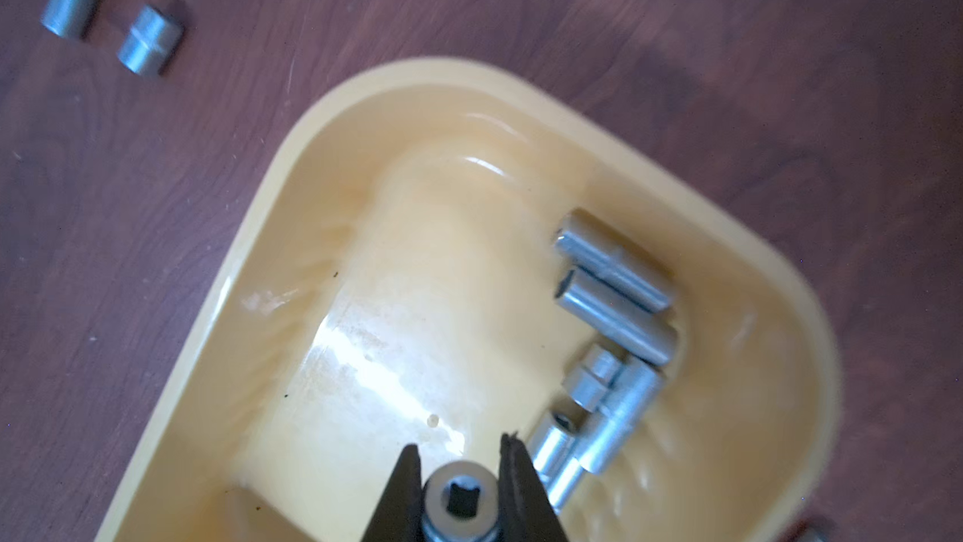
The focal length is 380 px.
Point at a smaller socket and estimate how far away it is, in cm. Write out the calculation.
Position in the image: (152, 41)
Endpoints: (132, 71), (166, 17)
Apparent size = sqrt((166 - 132)^2 + (71 - 17)^2) = 64 px
Actual size: about 2.5 cm
Distance from the camera = focal length * actual size / apparent size = 380 * 2.5 / 64 = 14.8 cm
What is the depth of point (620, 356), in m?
0.159
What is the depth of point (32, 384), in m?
0.189
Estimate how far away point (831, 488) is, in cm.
16.6
